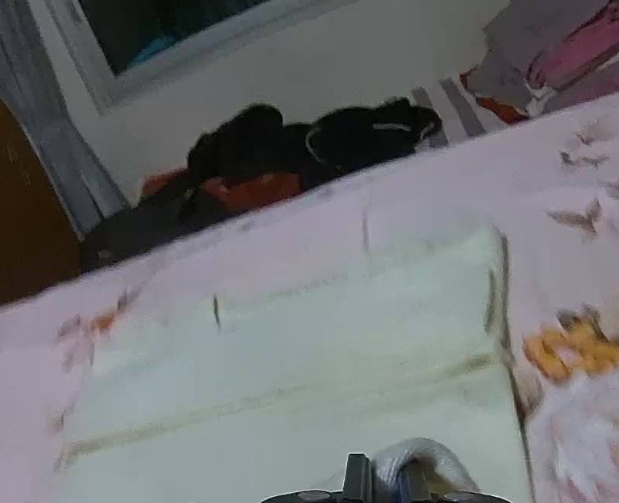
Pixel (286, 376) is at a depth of 41.7 cm.
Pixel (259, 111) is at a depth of 171.1 cm.
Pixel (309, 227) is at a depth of 61.7 cm.
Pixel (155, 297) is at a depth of 63.1 cm.
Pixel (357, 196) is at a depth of 62.8 cm.
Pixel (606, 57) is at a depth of 122.4 cm.
